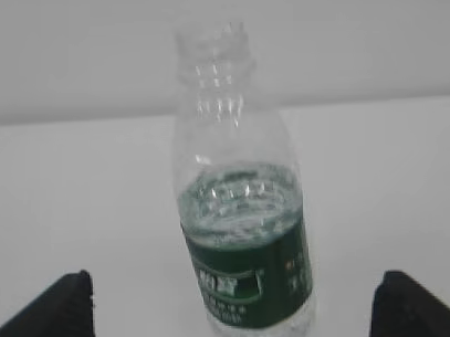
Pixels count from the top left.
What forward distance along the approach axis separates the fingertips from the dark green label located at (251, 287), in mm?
107
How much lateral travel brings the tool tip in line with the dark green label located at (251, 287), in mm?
right: 12
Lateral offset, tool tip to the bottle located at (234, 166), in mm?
right: 5
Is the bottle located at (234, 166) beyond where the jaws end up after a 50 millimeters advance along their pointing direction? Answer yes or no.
Yes.
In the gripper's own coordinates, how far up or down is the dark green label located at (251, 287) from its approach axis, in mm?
down: 76
